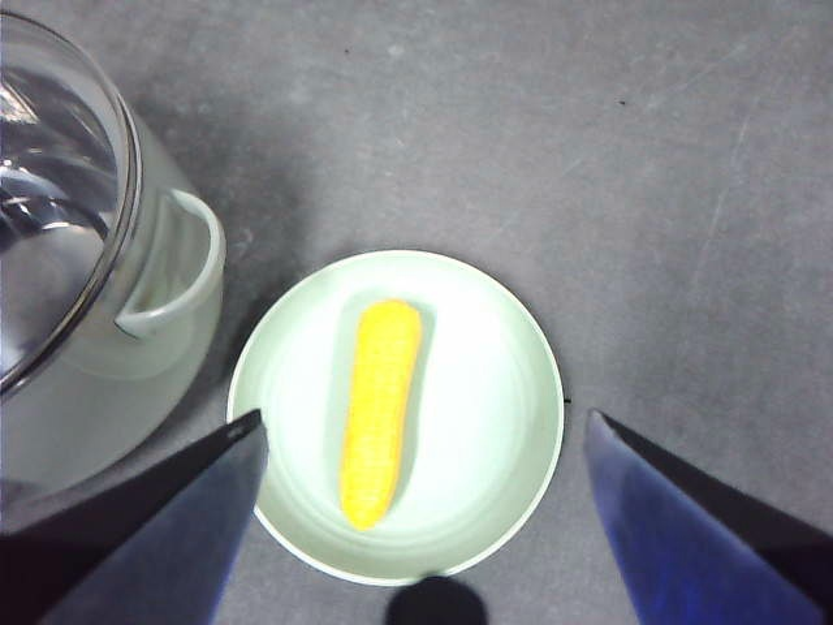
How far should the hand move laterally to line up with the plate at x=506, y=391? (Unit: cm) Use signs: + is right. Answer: 5.2
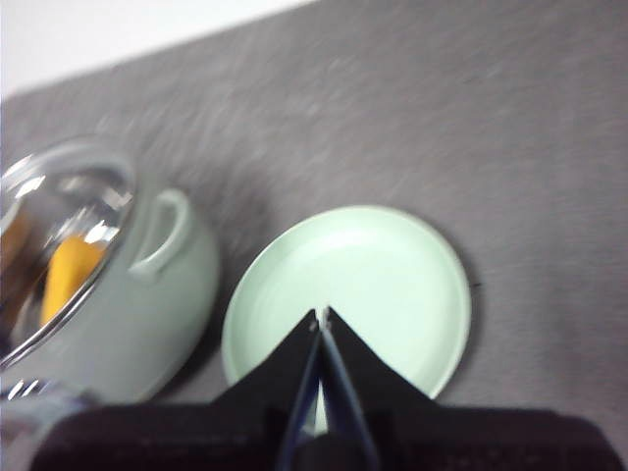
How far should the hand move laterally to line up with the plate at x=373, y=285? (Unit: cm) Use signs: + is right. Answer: 4.4
